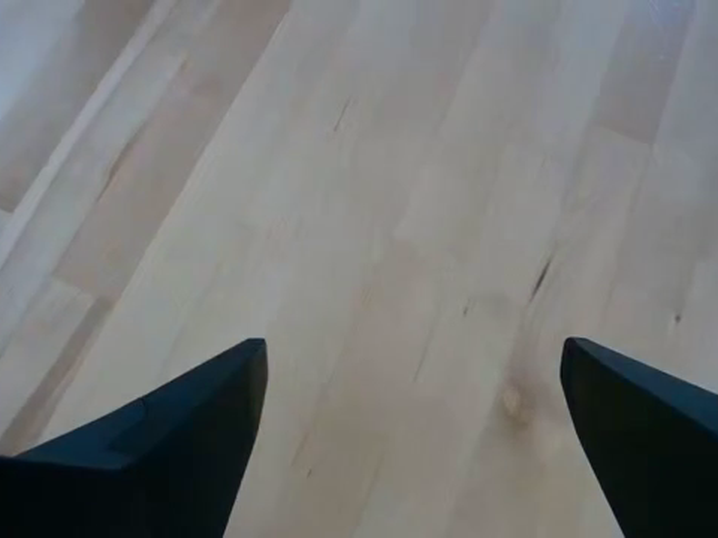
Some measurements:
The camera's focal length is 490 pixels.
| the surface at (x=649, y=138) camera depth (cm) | 33 |
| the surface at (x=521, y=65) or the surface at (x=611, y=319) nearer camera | surface at (x=611, y=319) |
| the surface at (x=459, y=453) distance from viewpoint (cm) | 28 |
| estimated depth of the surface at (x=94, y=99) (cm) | 34 |
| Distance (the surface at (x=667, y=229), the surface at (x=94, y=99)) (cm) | 40 |
